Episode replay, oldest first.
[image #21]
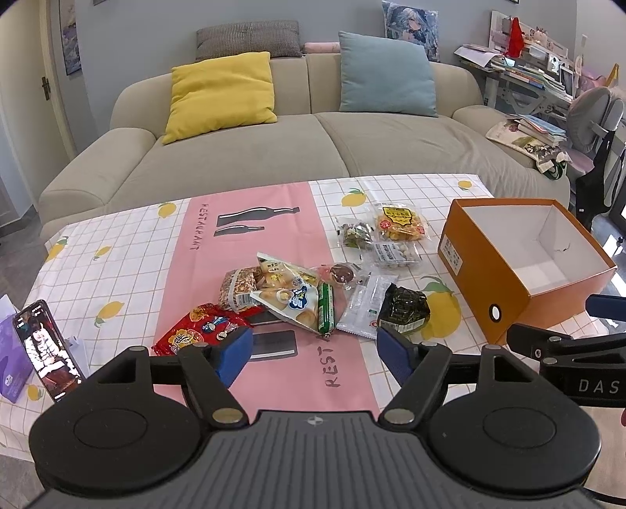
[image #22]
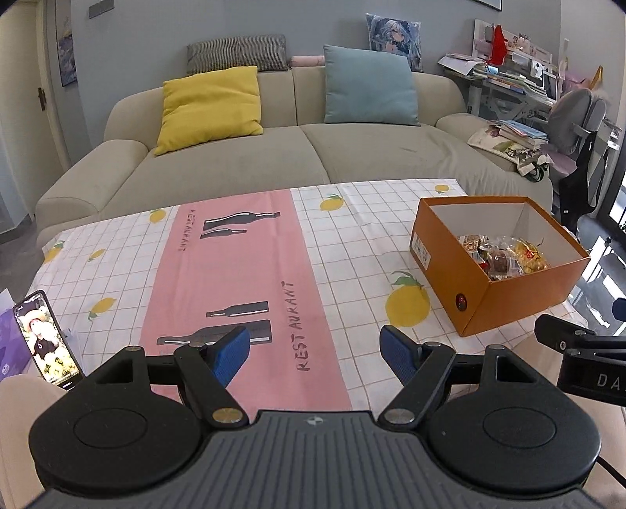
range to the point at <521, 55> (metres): 1.13
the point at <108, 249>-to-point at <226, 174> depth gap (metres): 0.25
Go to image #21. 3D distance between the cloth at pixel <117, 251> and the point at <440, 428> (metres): 0.66
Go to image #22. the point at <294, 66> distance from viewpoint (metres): 1.25
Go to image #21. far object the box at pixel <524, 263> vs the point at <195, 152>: point at <195, 152>
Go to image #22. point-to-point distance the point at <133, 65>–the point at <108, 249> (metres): 1.25
